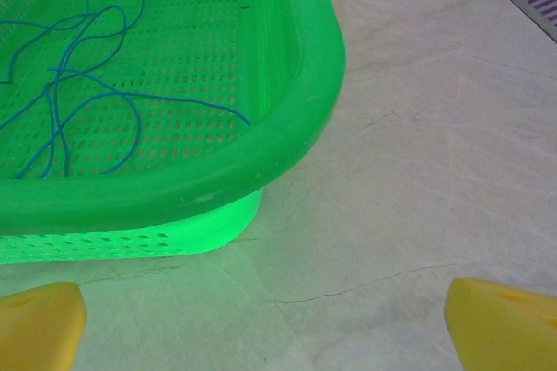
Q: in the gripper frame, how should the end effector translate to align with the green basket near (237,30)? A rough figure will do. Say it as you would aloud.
left by twenty millimetres; up by thirty-nine millimetres
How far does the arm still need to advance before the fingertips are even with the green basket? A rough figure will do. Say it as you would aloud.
two hundred forty-seven millimetres
